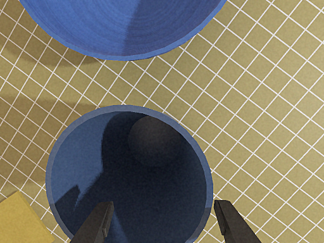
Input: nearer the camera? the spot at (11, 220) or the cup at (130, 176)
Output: The cup at (130, 176), I think.
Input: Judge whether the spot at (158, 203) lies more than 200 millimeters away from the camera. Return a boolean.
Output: false
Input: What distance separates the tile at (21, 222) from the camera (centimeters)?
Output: I'd estimate 22.4 centimeters.
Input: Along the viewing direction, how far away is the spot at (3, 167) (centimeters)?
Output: Approximately 22.1 centimeters.
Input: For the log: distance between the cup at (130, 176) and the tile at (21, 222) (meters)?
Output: Straight line: 0.154 meters.
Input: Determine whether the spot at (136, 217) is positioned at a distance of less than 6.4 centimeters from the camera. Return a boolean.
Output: false
